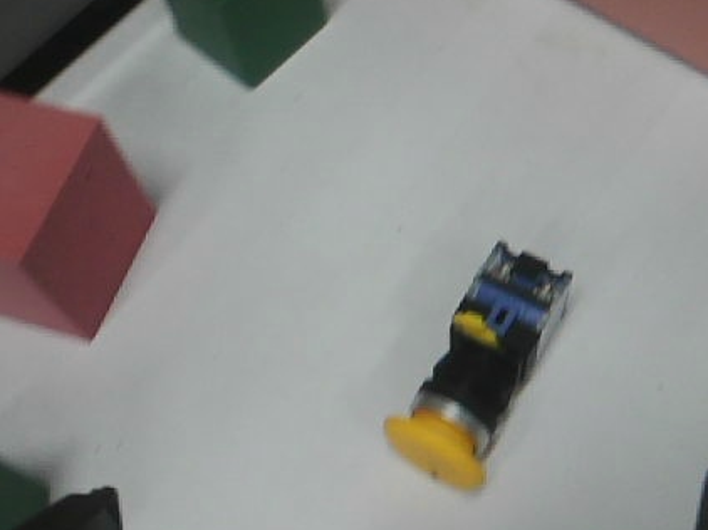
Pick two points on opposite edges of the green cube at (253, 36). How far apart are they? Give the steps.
True size: about 5.6 cm
Opposite edges: (183, 36), (311, 36)
Size in pixels = 311 - 183 = 128 px
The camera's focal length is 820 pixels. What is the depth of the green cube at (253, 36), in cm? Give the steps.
Depth = focal length * true size / size in pixels = 820 * 5.6 / 128 = 35.9 cm
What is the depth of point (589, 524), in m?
0.28
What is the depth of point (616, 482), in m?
0.28
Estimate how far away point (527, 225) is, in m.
0.32
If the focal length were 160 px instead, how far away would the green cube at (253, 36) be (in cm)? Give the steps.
Depth = focal length * true size / size in pixels = 160 * 5.6 / 128 = 7.0 cm
